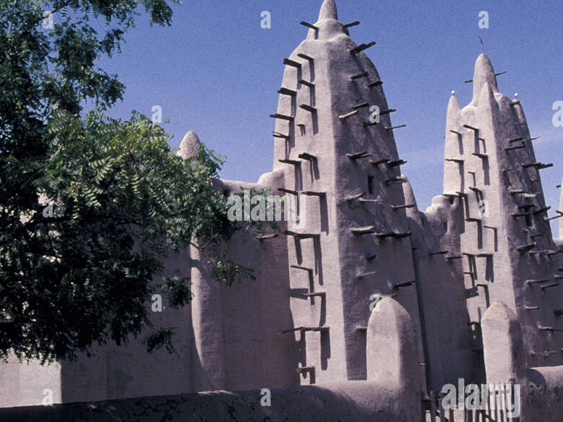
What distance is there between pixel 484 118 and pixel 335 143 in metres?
8.76

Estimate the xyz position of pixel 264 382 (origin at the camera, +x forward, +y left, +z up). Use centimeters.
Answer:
(1625, 40, -394)

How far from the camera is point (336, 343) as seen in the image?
51.8 feet

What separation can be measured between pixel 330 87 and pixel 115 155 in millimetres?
10762

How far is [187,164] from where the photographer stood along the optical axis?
809 centimetres

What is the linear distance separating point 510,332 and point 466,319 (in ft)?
23.3

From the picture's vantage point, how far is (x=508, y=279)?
21.6 m

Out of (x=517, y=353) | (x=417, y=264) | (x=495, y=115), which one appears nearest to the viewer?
(x=517, y=353)

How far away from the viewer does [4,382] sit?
1412cm

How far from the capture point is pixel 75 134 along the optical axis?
7231 mm

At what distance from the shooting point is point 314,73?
17771 mm

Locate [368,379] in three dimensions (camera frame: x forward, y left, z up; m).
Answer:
(11.52, -1.42, -2.74)

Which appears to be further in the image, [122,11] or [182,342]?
[182,342]

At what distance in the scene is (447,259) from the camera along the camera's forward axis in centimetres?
2166

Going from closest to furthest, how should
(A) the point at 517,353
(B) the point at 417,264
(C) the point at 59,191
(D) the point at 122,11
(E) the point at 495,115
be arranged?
(C) the point at 59,191, (D) the point at 122,11, (A) the point at 517,353, (B) the point at 417,264, (E) the point at 495,115

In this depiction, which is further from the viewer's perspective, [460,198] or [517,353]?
[460,198]

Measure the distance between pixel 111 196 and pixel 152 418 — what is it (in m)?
2.59

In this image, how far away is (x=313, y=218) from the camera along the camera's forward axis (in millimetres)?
16716

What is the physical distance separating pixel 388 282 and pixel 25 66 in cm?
1096

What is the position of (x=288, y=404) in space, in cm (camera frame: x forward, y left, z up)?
(947, -10, -259)

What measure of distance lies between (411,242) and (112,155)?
13.9m

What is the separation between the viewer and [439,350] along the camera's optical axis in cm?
1955

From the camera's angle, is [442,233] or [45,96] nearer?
[45,96]
